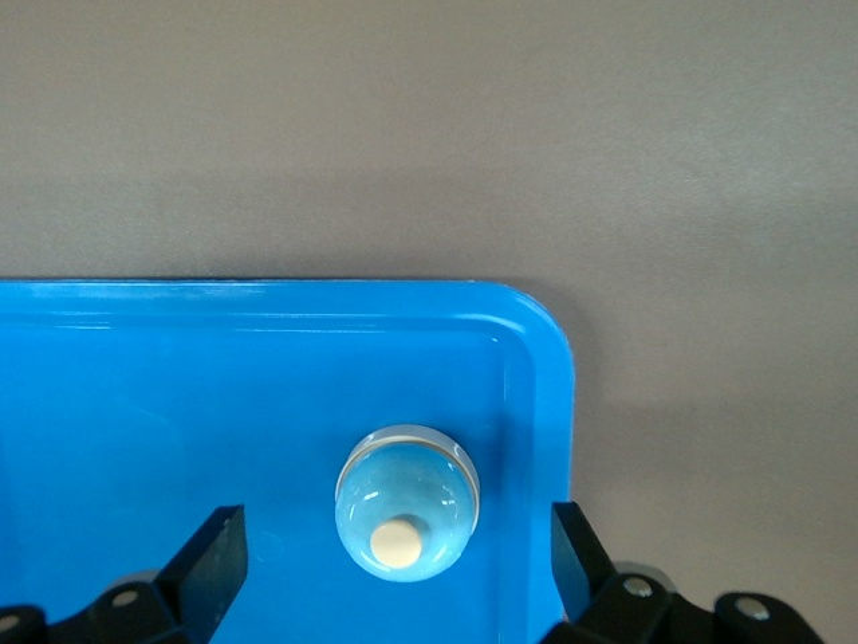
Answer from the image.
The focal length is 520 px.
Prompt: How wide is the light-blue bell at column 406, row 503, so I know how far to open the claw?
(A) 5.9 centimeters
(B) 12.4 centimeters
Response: A

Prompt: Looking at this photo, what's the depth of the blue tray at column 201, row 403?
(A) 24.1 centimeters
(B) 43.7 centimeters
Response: A

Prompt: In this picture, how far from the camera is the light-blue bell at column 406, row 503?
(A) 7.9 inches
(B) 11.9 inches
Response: A

